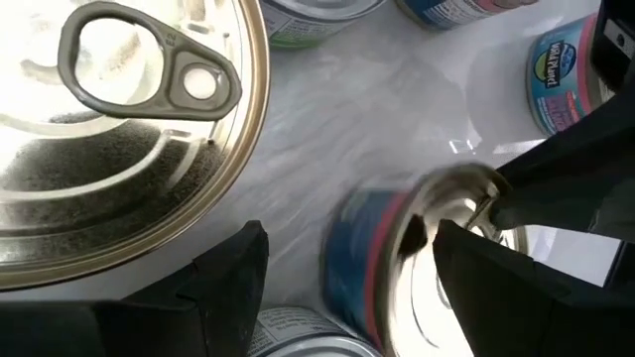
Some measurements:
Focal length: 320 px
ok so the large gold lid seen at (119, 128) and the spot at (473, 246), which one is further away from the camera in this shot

The spot at (473, 246)

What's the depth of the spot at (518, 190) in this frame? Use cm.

Around 13.3 cm

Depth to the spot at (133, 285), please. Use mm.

Around 99 mm

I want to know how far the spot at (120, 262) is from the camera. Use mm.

Around 61 mm

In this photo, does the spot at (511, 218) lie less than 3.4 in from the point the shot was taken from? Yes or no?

No

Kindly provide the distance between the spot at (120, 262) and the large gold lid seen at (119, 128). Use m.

Around 0.026 m

